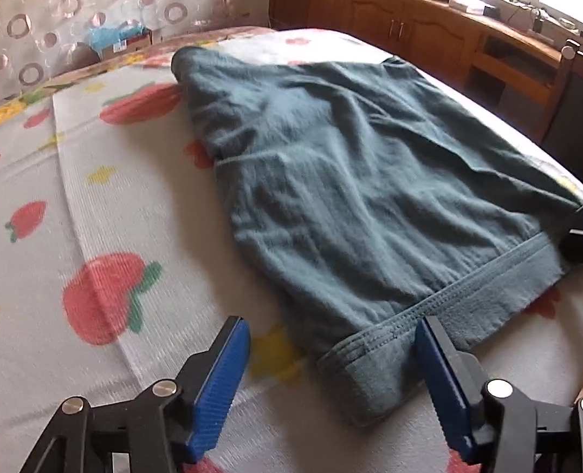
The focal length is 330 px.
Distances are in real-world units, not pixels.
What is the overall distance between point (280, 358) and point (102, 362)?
0.245 feet

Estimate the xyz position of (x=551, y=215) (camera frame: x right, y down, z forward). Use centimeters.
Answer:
(15.2, -1.4, 15.4)

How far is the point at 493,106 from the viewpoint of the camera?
1.285 metres

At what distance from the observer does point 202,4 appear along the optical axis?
1614mm

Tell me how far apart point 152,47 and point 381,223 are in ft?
4.601

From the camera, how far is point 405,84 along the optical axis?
277 millimetres

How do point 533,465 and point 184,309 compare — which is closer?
point 533,465

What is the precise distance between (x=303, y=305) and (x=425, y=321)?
1.78 inches

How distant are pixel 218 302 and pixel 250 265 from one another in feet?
0.074

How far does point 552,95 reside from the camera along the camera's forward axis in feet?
1.779

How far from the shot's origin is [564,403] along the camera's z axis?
3.95 inches

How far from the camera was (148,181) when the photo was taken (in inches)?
7.32

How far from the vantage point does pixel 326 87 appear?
9.39 inches

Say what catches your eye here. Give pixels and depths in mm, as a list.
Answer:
- white flowered towel [68, 215]: 168 mm

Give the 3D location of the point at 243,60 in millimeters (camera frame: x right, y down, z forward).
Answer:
(-54, -184, 315)

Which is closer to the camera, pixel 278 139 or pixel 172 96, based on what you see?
pixel 278 139

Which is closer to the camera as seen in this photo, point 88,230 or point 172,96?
point 88,230

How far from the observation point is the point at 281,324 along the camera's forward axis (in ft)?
0.428
